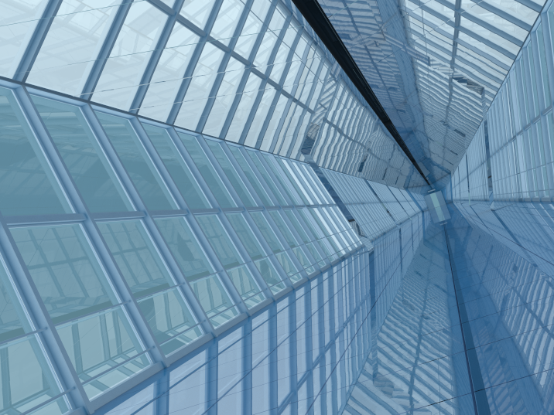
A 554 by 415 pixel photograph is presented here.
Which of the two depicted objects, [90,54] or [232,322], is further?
[232,322]

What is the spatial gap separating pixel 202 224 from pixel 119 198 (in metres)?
6.30

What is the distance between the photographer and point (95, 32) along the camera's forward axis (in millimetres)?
7831

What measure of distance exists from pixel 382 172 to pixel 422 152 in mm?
12438

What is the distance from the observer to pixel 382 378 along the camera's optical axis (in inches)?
182

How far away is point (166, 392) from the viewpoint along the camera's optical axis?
7.30m

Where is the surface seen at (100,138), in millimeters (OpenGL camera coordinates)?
(-3179, 1230, -12002)

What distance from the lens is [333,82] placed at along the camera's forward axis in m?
12.7

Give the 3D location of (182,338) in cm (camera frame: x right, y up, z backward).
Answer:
(-412, -549, -3177)

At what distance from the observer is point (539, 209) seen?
16.0 metres

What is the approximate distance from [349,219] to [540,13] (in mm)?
12139

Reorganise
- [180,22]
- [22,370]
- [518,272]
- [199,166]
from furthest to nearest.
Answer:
[22,370] → [199,166] → [180,22] → [518,272]

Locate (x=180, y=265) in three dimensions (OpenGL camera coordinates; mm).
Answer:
(-4308, -2432, -31425)

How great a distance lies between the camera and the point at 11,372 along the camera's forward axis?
4065 cm

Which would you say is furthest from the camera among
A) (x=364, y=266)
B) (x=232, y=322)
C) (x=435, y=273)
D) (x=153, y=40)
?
(x=364, y=266)

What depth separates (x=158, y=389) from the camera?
7.74 meters

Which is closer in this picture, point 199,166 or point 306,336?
point 306,336

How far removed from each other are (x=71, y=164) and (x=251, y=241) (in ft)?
44.2

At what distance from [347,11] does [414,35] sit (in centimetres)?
346

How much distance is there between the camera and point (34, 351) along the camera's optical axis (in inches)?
1554

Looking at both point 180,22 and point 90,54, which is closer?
point 180,22

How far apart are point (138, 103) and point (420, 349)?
29.4 ft

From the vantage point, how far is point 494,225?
52.3 ft
